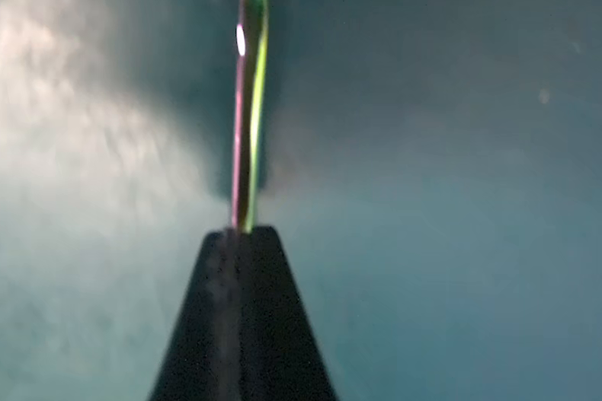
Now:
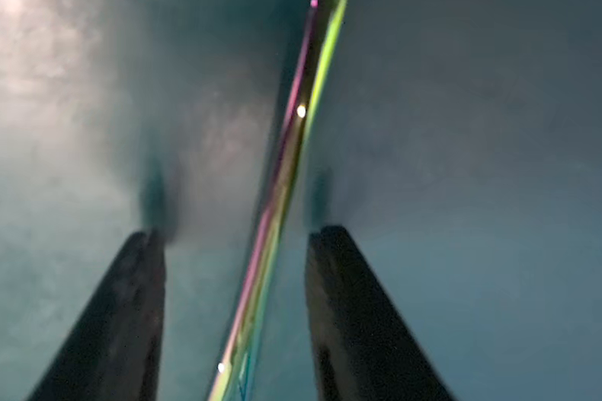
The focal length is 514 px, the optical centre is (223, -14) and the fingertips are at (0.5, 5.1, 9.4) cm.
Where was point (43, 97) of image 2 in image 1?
[26, 144]
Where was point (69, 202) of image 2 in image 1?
[60, 238]
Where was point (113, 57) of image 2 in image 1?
[82, 103]
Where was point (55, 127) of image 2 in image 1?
[39, 170]
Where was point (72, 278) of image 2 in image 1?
[72, 309]
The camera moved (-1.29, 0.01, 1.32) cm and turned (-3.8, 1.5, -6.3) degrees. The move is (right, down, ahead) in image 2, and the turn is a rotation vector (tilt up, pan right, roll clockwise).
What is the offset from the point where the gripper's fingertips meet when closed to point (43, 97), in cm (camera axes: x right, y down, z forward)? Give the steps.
Same point in image 1: (26, 144)
Lens distortion: small
Without the rotation = (26, 144) rotated by (3.8, -1.5, 6.3) degrees = (0, 86)
Disparity in x = 0 − 43 = -43 px
Pixels from centre = 0 − 223 = -223 px
Depth = (focal length × move right − pixels from centre × move ahead) ÷ disparity = (514 × (-1.29) − (-223) × 1.32) ÷ (-43) = (-663.06 − (-294.36)) ÷ (-43) = -368.7 ÷ (-43) = 8.6 cm
Right of the camera ≈ -3.0 cm
Down from the camera ≈ 1.7 cm
Offset = (right, down, depth) − fingertips = (-3.0, 1.7, 8.6) − (0.5, 5.1, 9.4) = (-3.5, -3.4, -0.8) cm
If I closed now, would that point be between the fingertips? no
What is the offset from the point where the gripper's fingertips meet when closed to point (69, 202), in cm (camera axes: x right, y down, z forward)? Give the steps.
Same point in image 1: (60, 238)
Lens distortion: small
Without the rotation = (60, 238) rotated by (3.8, -1.5, 6.3) degrees = (26, 180)
Disparity in x = 26 − 69 = -43 px
Pixels from centre = 26 − 223 = -197 px
Depth = (focal length × move right − pixels from centre × move ahead) ÷ disparity = (514 × (-1.29) − (-197) × 1.32) ÷ (-43) = (-663.06 − (-260.04)) ÷ (-43) = -403.02 ÷ (-43) = 9.4 cm
Right of the camera ≈ -2.8 cm
Down from the camera ≈ 3.7 cm
Offset = (right, down, depth) − fingertips = (-2.8, 3.7, 9.4) − (0.5, 5.1, 9.4) = (-3.3, -1.4, 0.0) cm
If I closed now, would that point be between the fingertips? maybe
